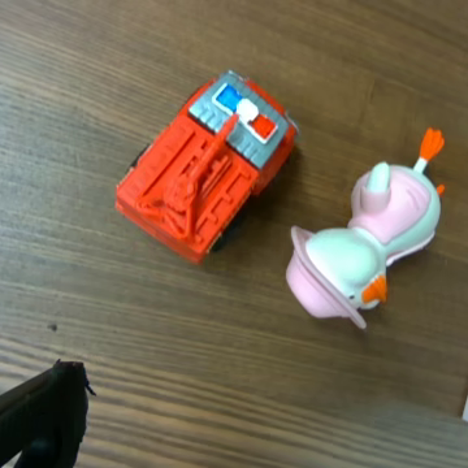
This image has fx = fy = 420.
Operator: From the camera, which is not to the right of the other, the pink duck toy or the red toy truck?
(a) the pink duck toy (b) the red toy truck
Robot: b
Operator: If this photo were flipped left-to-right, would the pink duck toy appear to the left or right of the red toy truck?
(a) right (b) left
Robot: b
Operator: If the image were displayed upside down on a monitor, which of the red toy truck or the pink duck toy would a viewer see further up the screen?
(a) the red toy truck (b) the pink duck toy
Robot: b
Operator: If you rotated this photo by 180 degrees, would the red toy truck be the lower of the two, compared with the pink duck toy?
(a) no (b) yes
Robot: b
